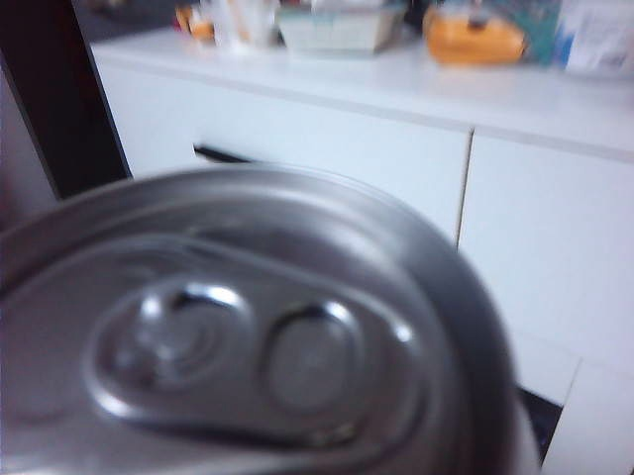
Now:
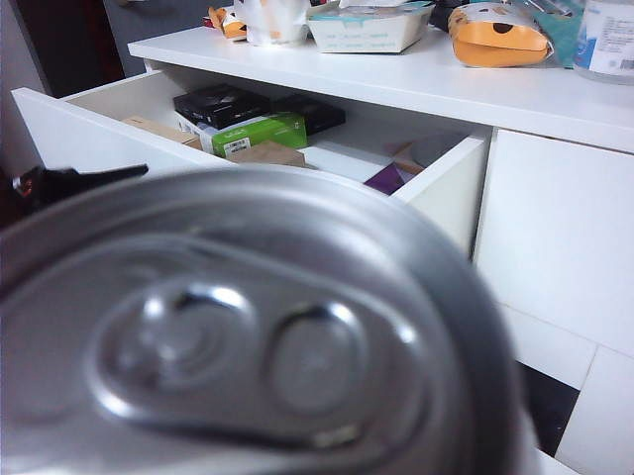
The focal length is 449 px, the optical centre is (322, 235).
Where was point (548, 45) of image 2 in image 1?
[523, 44]
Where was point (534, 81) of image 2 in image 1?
[510, 82]
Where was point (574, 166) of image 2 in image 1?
[553, 170]
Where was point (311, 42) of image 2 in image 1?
[281, 43]
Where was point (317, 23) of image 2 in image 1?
[287, 23]
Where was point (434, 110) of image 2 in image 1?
[407, 112]
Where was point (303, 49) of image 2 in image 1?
[273, 51]
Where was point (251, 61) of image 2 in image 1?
[219, 64]
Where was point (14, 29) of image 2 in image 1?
out of view
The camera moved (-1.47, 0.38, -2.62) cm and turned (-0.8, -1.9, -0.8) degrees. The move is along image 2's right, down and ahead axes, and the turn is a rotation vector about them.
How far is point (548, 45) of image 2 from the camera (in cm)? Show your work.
Same point in image 1: (523, 44)
Lens distortion: small
With the camera's turn undone = (523, 44) rotated by (0.8, 1.9, 0.8) degrees = (545, 36)
Disparity in y = 36 - 45 = -9 px, too small to triangulate
Estimated depth: about 44.9 cm
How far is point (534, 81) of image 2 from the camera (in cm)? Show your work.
Same point in image 1: (510, 82)
Lens distortion: small
With the camera's turn undone = (510, 82) rotated by (0.8, 1.9, 0.8) degrees = (531, 75)
Disparity in y = 75 - 81 = -6 px, too small to triangulate
Estimated depth: about 43.3 cm
